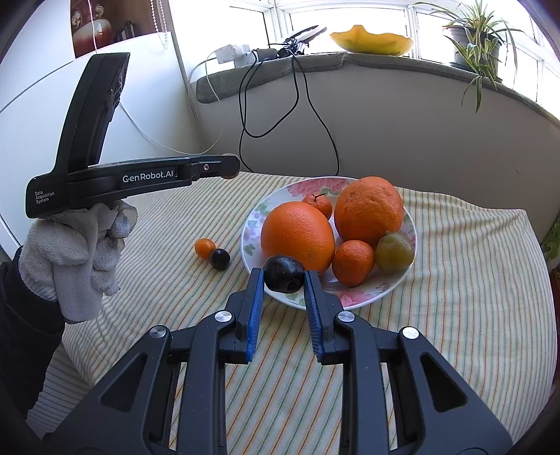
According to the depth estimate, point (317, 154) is 50.4 cm from the camera.
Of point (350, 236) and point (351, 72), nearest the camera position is point (350, 236).
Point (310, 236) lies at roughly 16.4 cm from the camera.
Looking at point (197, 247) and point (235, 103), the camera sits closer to point (197, 247).
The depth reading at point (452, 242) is 19.3 cm.
